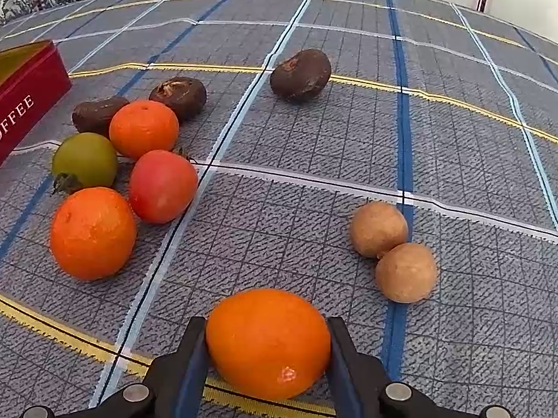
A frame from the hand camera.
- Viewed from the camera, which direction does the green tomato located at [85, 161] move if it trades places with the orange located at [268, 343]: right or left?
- Right.
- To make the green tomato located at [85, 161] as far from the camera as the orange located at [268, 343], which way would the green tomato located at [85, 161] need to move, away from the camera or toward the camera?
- Toward the camera.
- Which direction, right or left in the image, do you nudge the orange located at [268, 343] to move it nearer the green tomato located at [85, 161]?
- Left.
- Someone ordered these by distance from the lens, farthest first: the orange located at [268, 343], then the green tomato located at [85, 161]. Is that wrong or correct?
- Wrong.
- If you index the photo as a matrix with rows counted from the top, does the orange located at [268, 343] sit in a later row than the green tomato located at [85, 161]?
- Yes.
